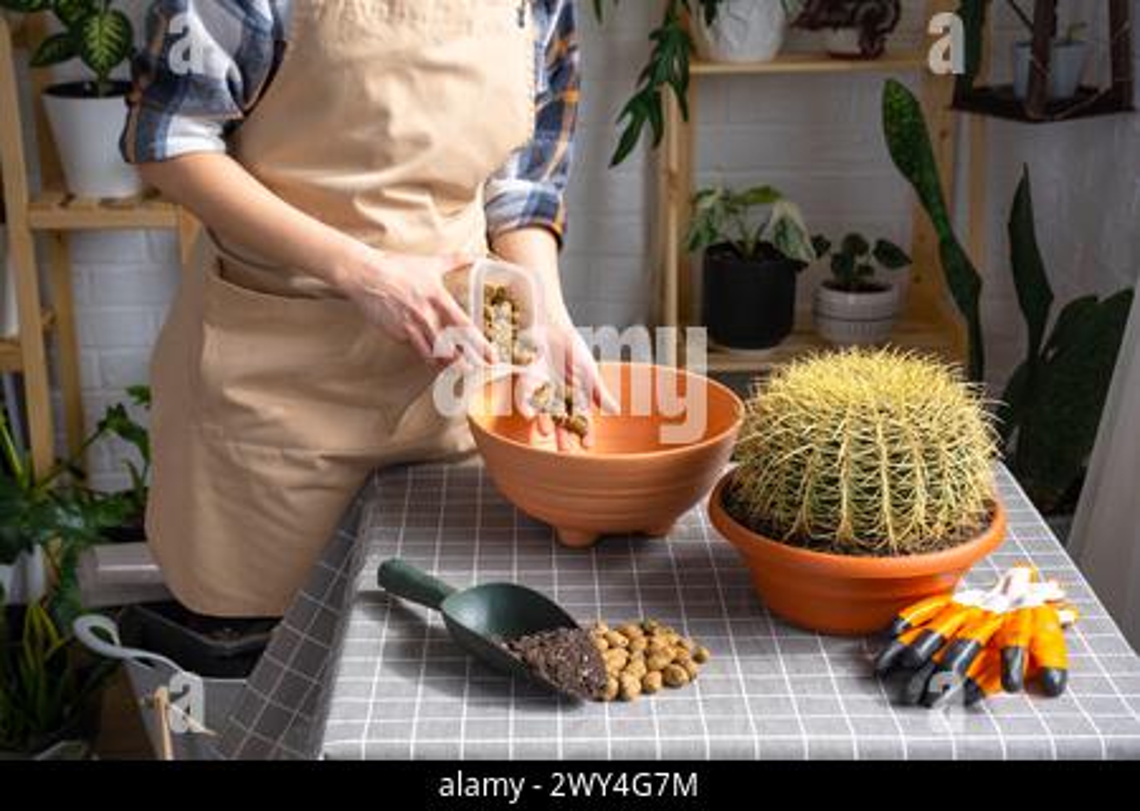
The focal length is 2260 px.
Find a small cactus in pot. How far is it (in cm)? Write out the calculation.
Location: (860, 487)
Edges: (758, 589), (963, 381)
Apparent size = sqrt((963 - 758)^2 + (589 - 381)^2) = 292 px
True size ≈ 29.4 cm
Distance = focal length * true size / apparent size = 2260 * 29.4 / 292 = 227.5 cm
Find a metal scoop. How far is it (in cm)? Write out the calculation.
Location: (482, 614)
Edges: (378, 571), (578, 698)
Apparent size = sqrt((578 - 378)^2 + (698 - 571)^2) = 237 px
True size ≈ 24.5 cm
Distance = focal length * true size / apparent size = 2260 * 24.5 / 237 = 233.6 cm
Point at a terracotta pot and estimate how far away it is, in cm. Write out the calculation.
Location: (847, 576)
Edges: (751, 571), (989, 553)
Apparent size = sqrt((989 - 751)^2 + (571 - 553)^2) = 239 px
True size ≈ 24.1 cm
Distance = focal length * true size / apparent size = 2260 * 24.1 / 239 = 227.9 cm
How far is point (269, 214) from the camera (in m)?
2.626
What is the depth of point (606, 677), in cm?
220.6
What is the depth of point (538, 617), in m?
2.337
